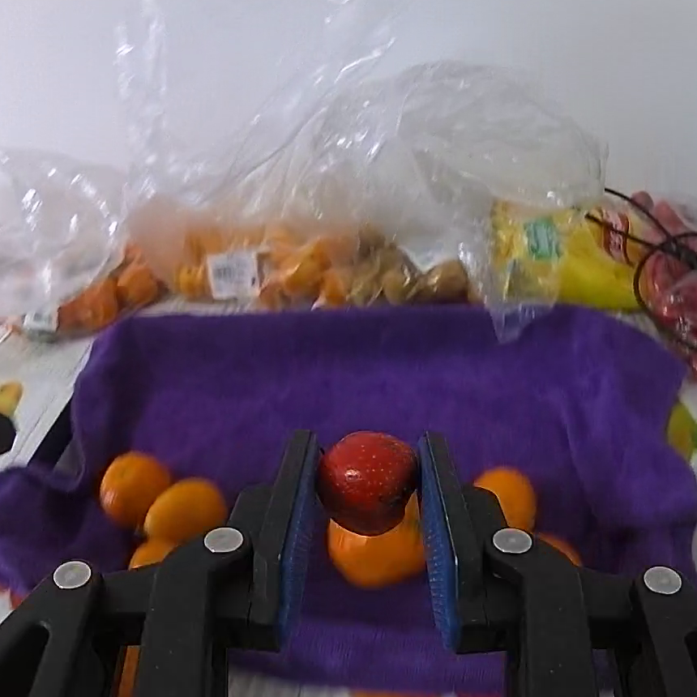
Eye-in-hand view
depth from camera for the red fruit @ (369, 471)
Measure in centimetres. 10.4 cm
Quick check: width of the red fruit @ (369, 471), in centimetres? 2.1 cm
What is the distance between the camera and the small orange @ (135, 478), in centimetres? 22.6 cm
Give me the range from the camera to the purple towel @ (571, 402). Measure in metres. 0.261 m
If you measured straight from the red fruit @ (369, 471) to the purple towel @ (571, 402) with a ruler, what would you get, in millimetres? 194 mm
